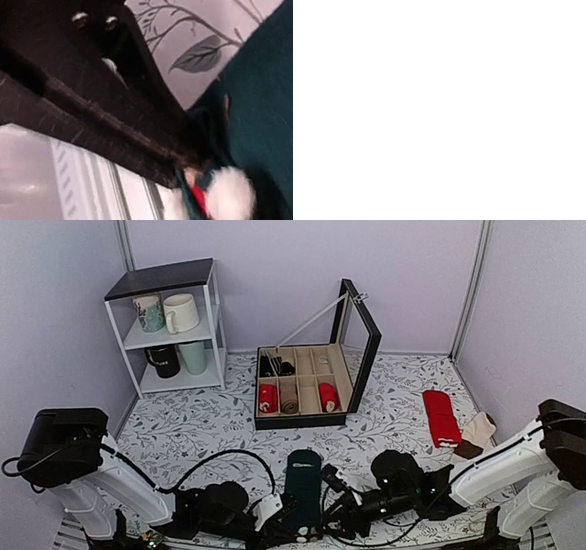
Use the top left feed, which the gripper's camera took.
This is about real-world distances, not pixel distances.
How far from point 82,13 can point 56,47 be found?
0.019 metres

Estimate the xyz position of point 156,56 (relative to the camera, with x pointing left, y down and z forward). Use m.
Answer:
(-0.005, -0.027, 0.177)

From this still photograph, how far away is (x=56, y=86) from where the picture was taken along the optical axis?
4.44 inches

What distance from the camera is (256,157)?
10.5cm

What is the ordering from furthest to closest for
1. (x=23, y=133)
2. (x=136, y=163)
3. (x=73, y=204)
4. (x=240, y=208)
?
(x=23, y=133), (x=73, y=204), (x=136, y=163), (x=240, y=208)

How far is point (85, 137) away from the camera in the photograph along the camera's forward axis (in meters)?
0.116

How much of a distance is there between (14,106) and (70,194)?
0.148m

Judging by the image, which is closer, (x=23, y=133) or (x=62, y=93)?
(x=62, y=93)

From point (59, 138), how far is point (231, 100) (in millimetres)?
60

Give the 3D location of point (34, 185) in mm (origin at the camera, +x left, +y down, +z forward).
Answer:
(108, 72, 328)

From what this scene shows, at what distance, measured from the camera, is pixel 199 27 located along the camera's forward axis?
150mm

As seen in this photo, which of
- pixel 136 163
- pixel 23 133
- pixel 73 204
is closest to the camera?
pixel 136 163

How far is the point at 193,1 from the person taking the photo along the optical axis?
0.157 meters

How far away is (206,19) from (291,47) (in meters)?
0.056

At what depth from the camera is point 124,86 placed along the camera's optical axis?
0.111m

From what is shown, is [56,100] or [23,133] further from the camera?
[23,133]

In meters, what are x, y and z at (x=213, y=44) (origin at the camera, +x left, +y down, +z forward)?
(-0.027, -0.027, 0.141)

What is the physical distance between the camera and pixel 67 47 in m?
0.105

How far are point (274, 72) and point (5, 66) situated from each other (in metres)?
0.088

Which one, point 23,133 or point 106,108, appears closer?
point 106,108

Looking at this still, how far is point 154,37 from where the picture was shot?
0.591 ft

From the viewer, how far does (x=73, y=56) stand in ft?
0.347

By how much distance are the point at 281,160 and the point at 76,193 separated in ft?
0.564
